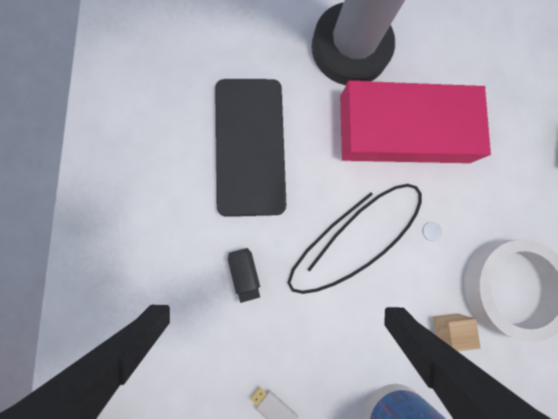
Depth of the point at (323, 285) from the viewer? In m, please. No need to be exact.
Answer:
0.33 meters
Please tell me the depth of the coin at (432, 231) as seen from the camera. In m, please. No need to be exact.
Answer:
0.34 meters
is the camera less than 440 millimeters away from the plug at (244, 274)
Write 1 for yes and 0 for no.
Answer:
1
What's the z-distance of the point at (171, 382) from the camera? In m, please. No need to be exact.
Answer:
0.31 meters
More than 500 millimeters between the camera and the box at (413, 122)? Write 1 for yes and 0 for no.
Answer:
0
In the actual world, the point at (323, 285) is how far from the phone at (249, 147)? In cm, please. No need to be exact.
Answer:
16 centimeters
